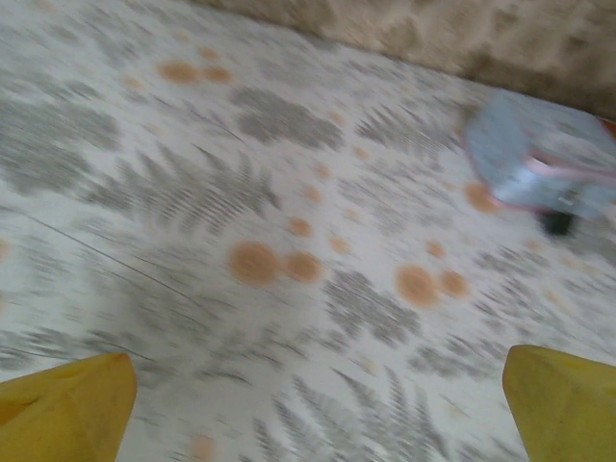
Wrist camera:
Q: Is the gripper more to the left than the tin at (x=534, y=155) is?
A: yes
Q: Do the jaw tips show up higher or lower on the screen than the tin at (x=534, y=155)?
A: lower
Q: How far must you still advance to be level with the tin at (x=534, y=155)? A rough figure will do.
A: 12 in
